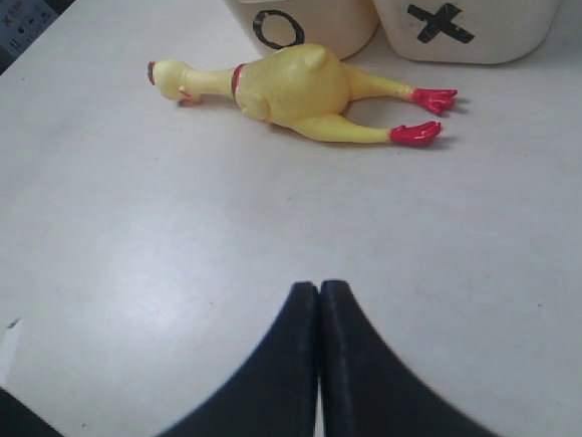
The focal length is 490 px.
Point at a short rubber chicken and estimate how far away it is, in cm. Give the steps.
Location: (299, 87)
Endpoints: (289, 127), (311, 44)
Size in pixels = sqrt((311 - 289)^2 + (127 - 44)^2) = 86 px
Actual size ≈ 8.2 cm
Depth = focal length * actual size / size in pixels = 490 * 8.2 / 86 = 46.7 cm
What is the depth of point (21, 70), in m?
0.87
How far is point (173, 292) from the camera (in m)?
0.45
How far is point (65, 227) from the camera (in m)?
0.56
